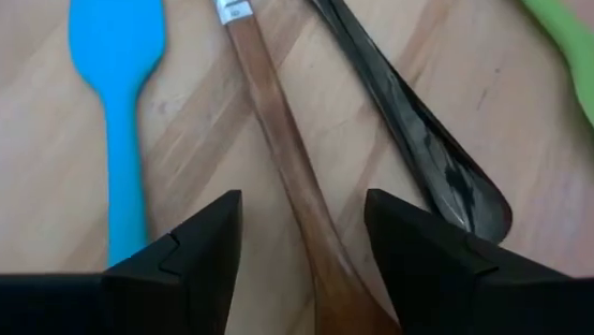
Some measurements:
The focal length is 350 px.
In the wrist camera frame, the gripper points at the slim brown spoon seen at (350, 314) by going down.
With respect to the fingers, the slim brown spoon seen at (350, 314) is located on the right.
